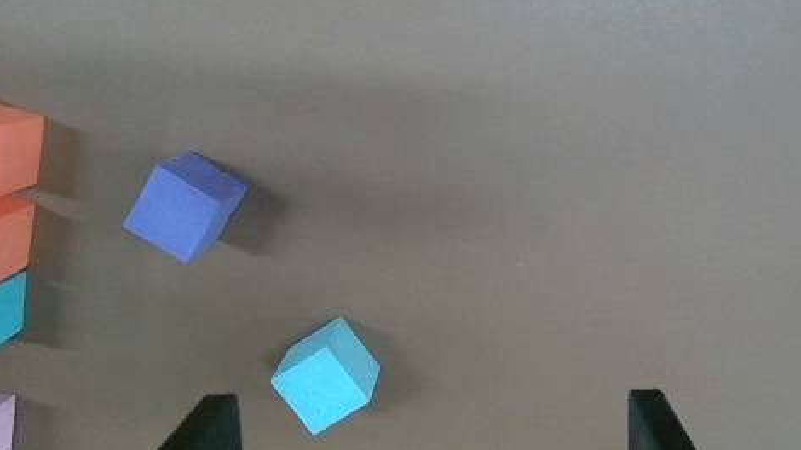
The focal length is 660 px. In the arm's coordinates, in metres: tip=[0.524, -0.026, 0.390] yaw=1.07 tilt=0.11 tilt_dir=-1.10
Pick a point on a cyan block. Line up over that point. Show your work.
Cyan block: at (326, 377)
Spot straight below the gripper: (490, 135)
Offset right in the image ≈ -0.134 m
Offset up in the image ≈ -0.190 m
Image right, in the arm's axes = (cos(yaw), sin(yaw)) = (cos(1.07), sin(1.07)) = (0.480, 0.877)
Image up, in the arm's axes = (-sin(yaw), cos(yaw)) = (-0.877, 0.480)
Move = offset right × image right + offset up × image up = -0.134 × (0.480, 0.877) + (-0.190) × (-0.877, 0.480) = (0.102, -0.209) m
New position = tip + move = (0.524, -0.026) + (0.102, -0.209) = (0.626, -0.235) m
Distance to move = √(0.102² + (-0.209)²) = 0.233 m
Already lined up (within 0.02 m)? 0.233 ≥ 0.02, so no
